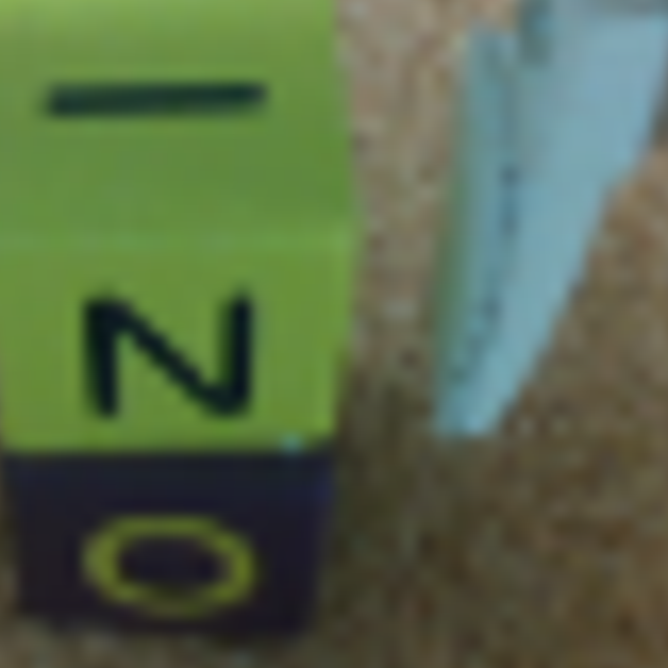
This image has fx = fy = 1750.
- range to pixel [592, 392] (centimeters): 23.1
- pixel [459, 642] depth from viewpoint (centimeters): 21.0
- estimated 3D distance, pixel [8, 459] to pixel [609, 509] (centimeters): 8.0
- pixel [25, 576] camera depth (centimeters): 19.6
- direct distance pixel [592, 392]–pixel [141, 442] (centimeters): 7.6
- pixel [609, 509] depth (centimeters): 22.1
- depth to pixel [141, 442] (centimeters): 17.6
